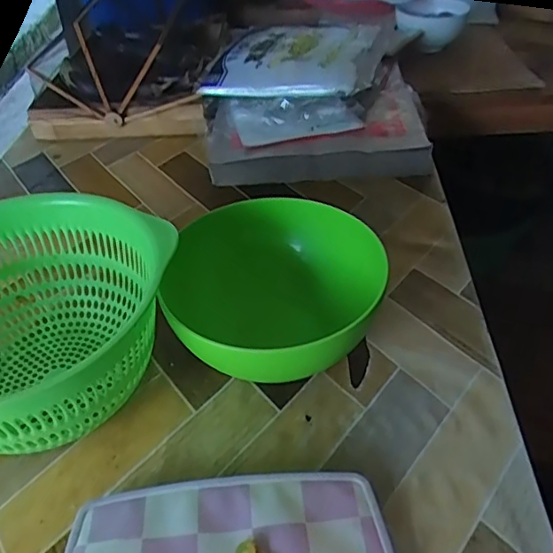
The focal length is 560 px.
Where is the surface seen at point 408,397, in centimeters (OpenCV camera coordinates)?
(10.7, 9.9, 45.3)

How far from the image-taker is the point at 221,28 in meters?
0.923

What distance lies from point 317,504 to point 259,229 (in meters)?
0.234

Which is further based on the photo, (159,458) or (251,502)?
(159,458)

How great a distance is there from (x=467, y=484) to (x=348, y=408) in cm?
10.2

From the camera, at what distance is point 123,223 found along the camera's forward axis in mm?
459

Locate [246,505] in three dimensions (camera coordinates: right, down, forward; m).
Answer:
(-0.020, 0.154, 0.374)

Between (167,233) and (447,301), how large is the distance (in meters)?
0.277

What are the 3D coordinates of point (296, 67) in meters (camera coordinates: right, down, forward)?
(0.024, -0.255, 0.679)

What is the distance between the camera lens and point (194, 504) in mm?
375

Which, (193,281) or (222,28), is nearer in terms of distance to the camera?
(193,281)

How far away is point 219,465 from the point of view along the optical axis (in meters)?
0.415

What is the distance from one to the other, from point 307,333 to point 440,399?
12.4cm

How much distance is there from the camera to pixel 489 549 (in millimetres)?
363

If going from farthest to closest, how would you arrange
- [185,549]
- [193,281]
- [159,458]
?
[193,281] → [159,458] → [185,549]

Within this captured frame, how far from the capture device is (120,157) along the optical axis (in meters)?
0.741

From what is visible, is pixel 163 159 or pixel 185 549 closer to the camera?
pixel 185 549

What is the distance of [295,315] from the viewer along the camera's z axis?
0.495 meters

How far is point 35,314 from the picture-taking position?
0.511m

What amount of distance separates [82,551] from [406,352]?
29.2 cm

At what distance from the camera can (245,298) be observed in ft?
1.616

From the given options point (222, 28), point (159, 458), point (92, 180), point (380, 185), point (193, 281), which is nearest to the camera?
point (159, 458)

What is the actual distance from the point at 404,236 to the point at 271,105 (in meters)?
0.232
